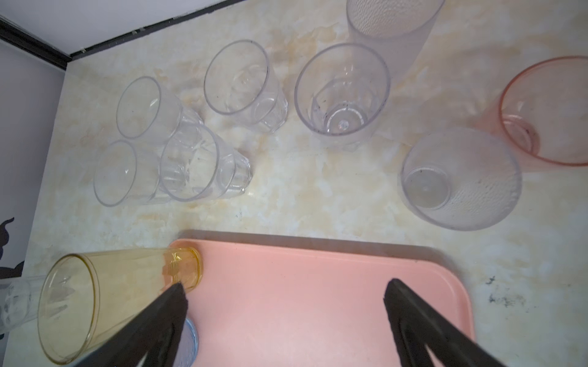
The pink tray at pixel <284, 306> is the target. How far do I shift sideways and vertically to align in cm? Roughly is fine. Positive means left and down. [0, 16]
Would moving the gripper 9 cm in its pointing direction leave it still before the pinkish-orange tumbler at pixel <519, 119>? yes
Determine, in the wrist camera frame, whether the TCP must shift up or down to point straight at the pinkish-orange tumbler at pixel <519, 119>. up
